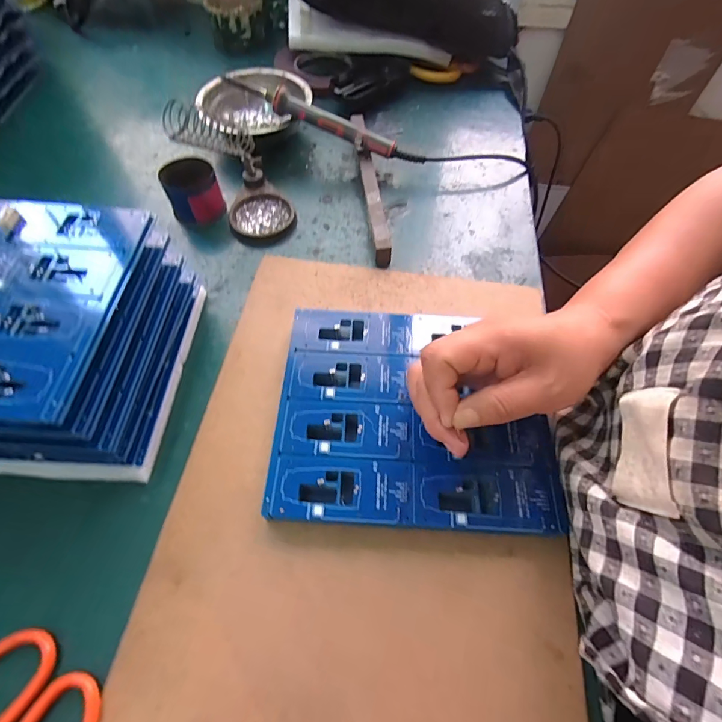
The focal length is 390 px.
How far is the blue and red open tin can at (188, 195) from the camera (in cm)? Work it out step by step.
Opposite edges: (179, 158), (206, 225)
Physical size parallel to the image plane ≈ 7.2 cm
Size in the image = √((206 − 179)² + (225 − 158)²) = 72 px
Depth = focal length × physical size / size in the image = 390 × 7.2 / 72 = 39.0 cm
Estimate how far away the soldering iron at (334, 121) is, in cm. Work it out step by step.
Opposite edges: (226, 76), (413, 162)
Physical size parallel to the image plane ≈ 22.3 cm
Size in the image = √((413 − 226)² + (162 − 76)²) = 206 px
Depth = focal length × physical size / size in the image = 390 × 22.3 / 206 = 42.2 cm
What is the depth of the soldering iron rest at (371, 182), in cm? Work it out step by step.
Opposite edges: (357, 114), (386, 268)
Physical size parallel to the image plane ≈ 17.0 cm
Size in the image = √((386 − 357)² + (268 − 114)²) = 157 px
Depth = focal length × physical size / size in the image = 390 × 17.0 / 157 = 42.2 cm
